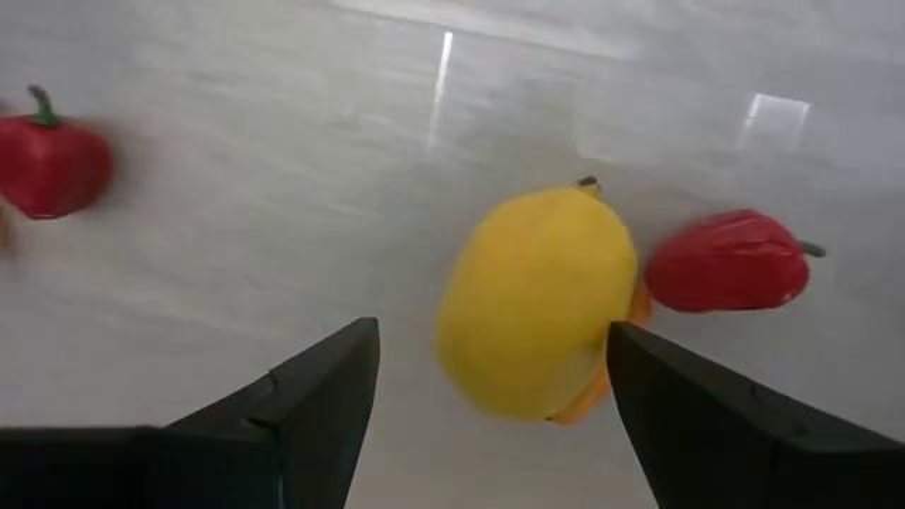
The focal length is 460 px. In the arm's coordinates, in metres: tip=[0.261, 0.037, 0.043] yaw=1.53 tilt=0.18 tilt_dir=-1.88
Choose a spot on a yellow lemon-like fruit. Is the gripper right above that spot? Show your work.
Yellow lemon-like fruit: pixel (535, 306)
Going straight down, the gripper lands at: (500, 318)
Offset right in the image: about 0.008 m
Offset up in the image: about 0.004 m
Image right, in the arm's axes = (cos(yaw), sin(yaw)) = (cos(1.53), sin(1.53)) = (0.041, 0.999)
Image up, in the arm's axes = (-sin(yaw), cos(yaw)) = (-0.999, 0.041)
Move = offset right * image right + offset up * image up = 0.008 * (0.041, 0.999) + 0.004 * (-0.999, 0.041) = (-0.004, 0.008) m
New position = tip + move = (0.261, 0.037) + (-0.004, 0.008) = (0.257, 0.045) m
Distance to move = sqrt((-0.004)^2 + 0.008^2) = 0.009 m
Lined up (within 0.02 m)? 0.009 < 0.02, so yes
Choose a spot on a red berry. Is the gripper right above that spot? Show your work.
Red berry: pixel (726, 265)
Going straight down, the gripper lands at: (500, 318)
Offset right in the image: about 0.061 m
Offset up in the image: about 0.009 m
Image right, in the arm's axes = (cos(yaw), sin(yaw)) = (cos(1.53), sin(1.53)) = (0.041, 0.999)
Image up, in the arm's axes = (-sin(yaw), cos(yaw)) = (-0.999, 0.041)
Move = offset right * image right + offset up * image up = 0.061 * (0.041, 0.999) + 0.009 * (-0.999, 0.041) = (-0.006, 0.061) m
New position = tip + move = (0.261, 0.037) + (-0.006, 0.061) = (0.255, 0.098) m
Distance to move = sqrt((-0.006)^2 + 0.061^2) = 0.061 m
Lined up (within 0.02 m)? 0.061 >= 0.02, so no
